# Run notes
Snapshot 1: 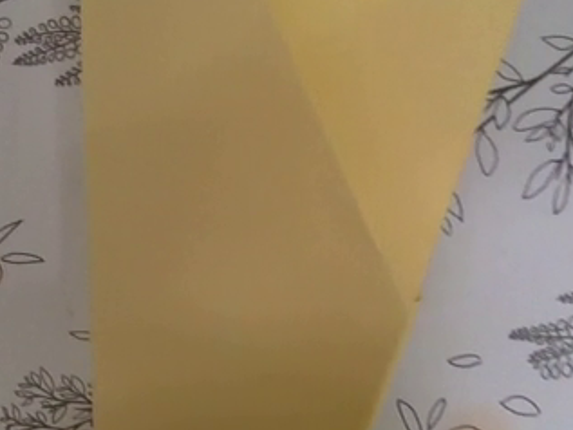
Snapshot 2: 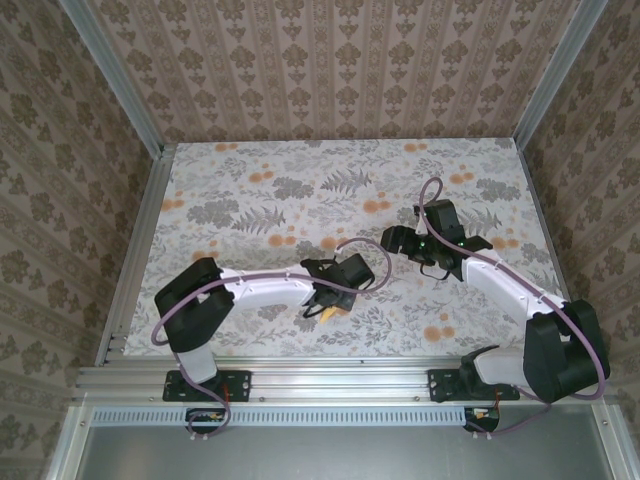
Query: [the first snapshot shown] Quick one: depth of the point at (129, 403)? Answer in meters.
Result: 0.11 meters.
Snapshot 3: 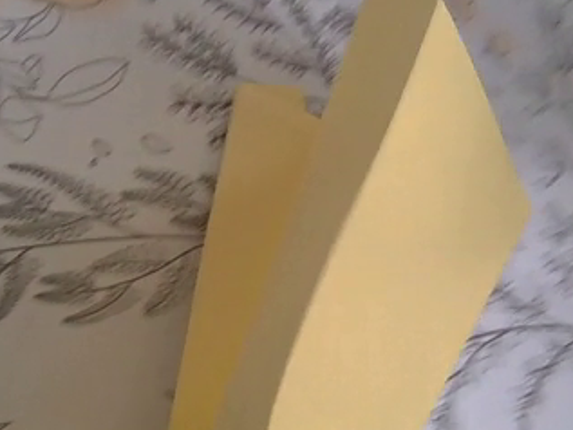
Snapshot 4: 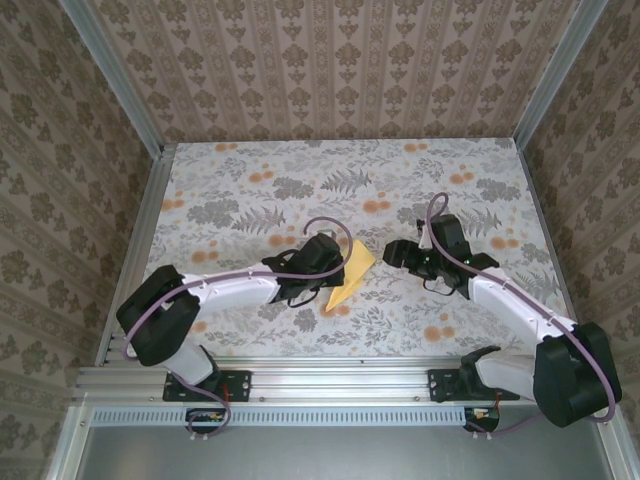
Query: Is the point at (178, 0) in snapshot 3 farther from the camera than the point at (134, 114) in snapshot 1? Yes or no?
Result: Yes.
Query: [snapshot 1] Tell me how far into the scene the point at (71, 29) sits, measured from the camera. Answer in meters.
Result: 0.12 meters.
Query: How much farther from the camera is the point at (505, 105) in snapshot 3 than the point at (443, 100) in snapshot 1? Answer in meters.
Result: 0.11 meters.
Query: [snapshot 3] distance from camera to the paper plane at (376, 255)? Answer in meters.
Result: 0.12 meters.
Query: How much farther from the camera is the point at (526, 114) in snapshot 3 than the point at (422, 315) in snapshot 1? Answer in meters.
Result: 0.11 meters.
